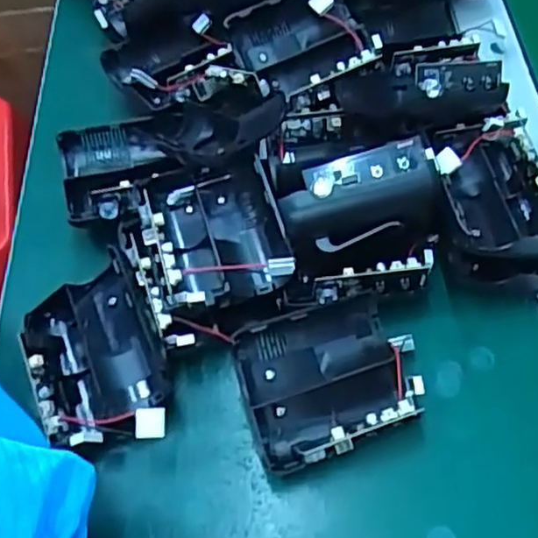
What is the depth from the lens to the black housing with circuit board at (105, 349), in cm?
33.2
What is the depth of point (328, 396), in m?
0.302
